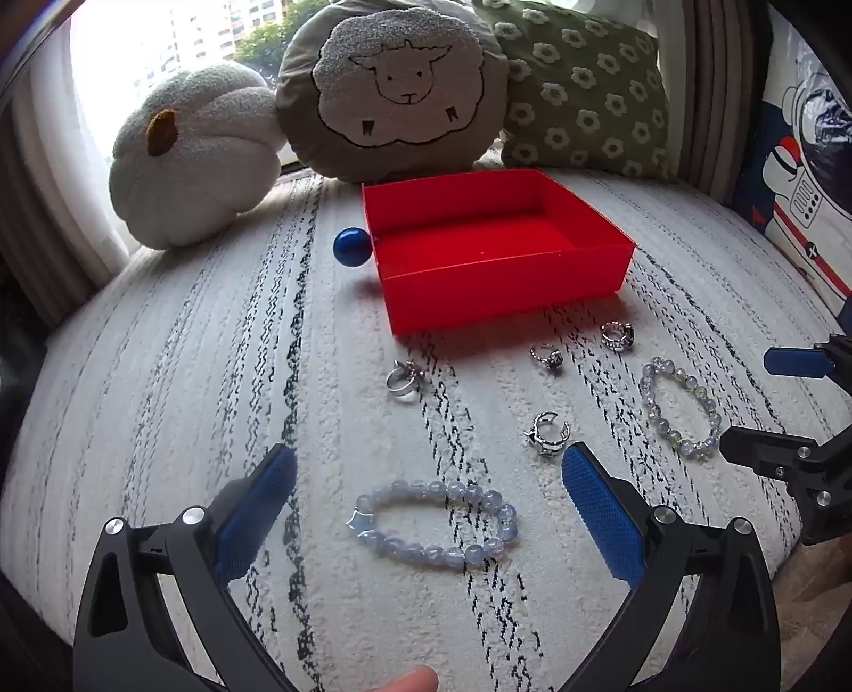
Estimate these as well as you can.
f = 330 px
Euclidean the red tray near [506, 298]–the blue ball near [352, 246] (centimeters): 12.8
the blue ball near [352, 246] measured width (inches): 1.3
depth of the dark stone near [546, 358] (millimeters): 208
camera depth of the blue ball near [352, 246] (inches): 9.8
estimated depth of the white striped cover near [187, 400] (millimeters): 211
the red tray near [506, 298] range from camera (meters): 0.223
